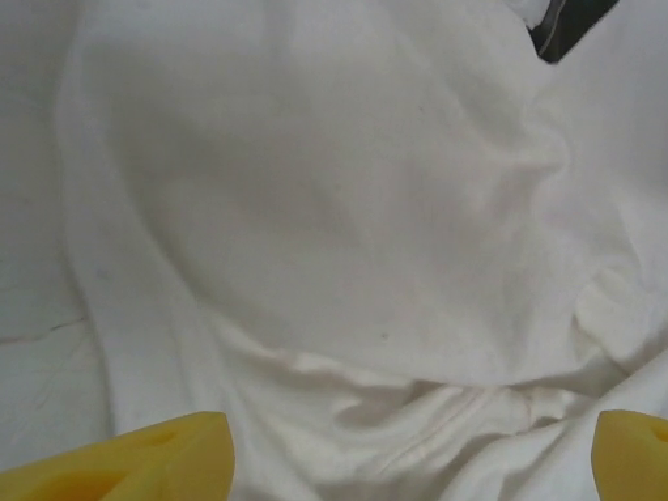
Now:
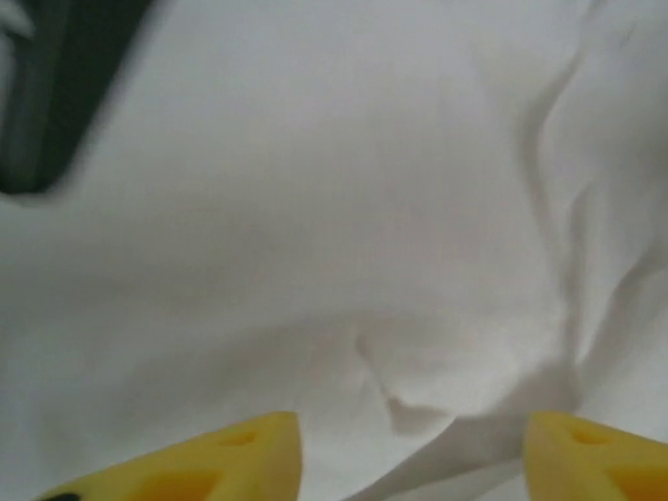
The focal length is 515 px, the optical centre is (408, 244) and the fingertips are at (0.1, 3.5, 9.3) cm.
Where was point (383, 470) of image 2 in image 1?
[545, 372]
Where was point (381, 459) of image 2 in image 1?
[550, 363]
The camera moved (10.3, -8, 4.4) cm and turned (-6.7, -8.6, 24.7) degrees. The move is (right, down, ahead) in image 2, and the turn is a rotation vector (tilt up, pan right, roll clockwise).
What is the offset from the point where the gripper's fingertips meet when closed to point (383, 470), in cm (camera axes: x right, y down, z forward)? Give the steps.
Same point in image 1: (545, 372)
Lens distortion: small
Without the rotation = (545, 372) rotated by (6.7, 8.6, -24.7) degrees = (658, 229)
Parallax in x = 658 − 383 = 275 px
Pixels from centre = 658 − 408 = 250 px
Depth = (focal length × move right − pixels from centre × move ahead) / parallax = (515 × 10.3 − 250 × 4.4) / 275 = (5304.5 − 1100) / 275 = 4204.5 / 275 = 15.3 cm
Right of the camera = (x − centre x) × depth / focal length = (383 − 408) × 15.3 / 515 = -0.7 cm
Down from the camera = (y − centre y) × depth / focal length = (470 − 244) × 15.3 / 515 = 6.7 cm
Offset = (right, down, depth) − fingertips = (-0.7, 6.7, 15.3) − (0.1, 3.5, 9.3) = (-0.8, 3.2, 6.0) cm
Between the fingers? no
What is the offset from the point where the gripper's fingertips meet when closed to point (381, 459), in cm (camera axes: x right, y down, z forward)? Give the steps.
Same point in image 1: (550, 363)
Lens distortion: small
Without the rotation = (550, 363) rotated by (6.7, 8.6, -24.7) degrees = (659, 218)
Parallax in x = 659 − 381 = 278 px
Pixels from centre = 659 − 408 = 251 px
Depth = (focal length × move right − pixels from centre × move ahead) / parallax = (515 × 10.3 − 251 × 4.4) / 278 = (5304.5 − 1104.4) / 278 = 4200.1 / 278 = 15.1 cm
Right of the camera = (x − centre x) × depth / focal length = (381 − 408) × 15.1 / 515 = -0.8 cm
Down from the camera = (y − centre y) × depth / focal length = (459 − 244) × 15.1 / 515 = 6.3 cm
Offset = (right, down, depth) − fingertips = (-0.8, 6.3, 15.1) − (0.1, 3.5, 9.3) = (-0.9, 2.8, 5.8) cm
Between the fingers? no
